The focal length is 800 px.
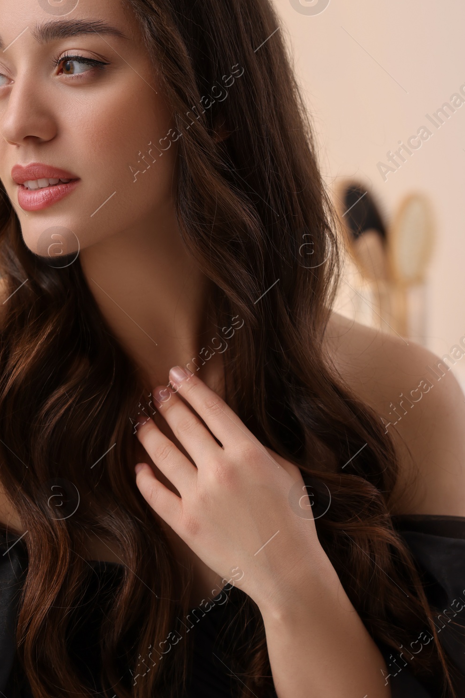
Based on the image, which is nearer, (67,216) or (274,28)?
(67,216)

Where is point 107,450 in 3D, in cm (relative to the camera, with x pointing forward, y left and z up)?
(77, 12, -10)

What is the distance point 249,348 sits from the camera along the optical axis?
0.78 metres

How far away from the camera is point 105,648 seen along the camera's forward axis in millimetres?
714

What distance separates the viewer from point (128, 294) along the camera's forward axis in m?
0.80

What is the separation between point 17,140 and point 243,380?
31cm

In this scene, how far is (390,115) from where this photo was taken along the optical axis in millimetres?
1766

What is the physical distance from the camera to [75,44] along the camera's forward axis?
2.13 feet

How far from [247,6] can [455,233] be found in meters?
1.11

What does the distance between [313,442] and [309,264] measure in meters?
0.18

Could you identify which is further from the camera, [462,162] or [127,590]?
[462,162]

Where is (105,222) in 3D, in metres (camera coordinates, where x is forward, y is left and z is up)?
(0.68, 0.11, 0.11)

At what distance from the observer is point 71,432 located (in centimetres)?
76

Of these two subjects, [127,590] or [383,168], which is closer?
[127,590]

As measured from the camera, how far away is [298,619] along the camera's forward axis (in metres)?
0.66

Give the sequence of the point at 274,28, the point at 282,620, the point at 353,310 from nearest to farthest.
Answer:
the point at 282,620
the point at 274,28
the point at 353,310

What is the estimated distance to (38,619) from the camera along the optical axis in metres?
0.67

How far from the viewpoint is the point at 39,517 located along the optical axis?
0.71m

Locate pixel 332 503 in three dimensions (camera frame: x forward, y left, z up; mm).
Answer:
(772, -95, -148)

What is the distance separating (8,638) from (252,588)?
0.22 m

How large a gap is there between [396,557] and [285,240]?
324mm

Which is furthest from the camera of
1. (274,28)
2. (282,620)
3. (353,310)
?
(353,310)

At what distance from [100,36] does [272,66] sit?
191mm
